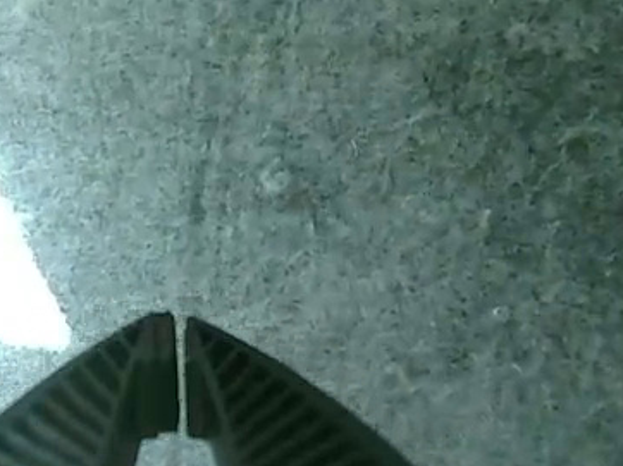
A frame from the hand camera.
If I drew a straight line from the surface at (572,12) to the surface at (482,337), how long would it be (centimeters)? 10.5 cm.
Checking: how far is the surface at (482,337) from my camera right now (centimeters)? 25.7 cm.
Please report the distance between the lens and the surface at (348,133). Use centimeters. 25.4 cm.
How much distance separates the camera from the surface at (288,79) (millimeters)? 253 mm.
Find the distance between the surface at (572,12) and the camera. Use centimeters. 25.1 cm.
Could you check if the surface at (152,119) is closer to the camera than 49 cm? Yep.
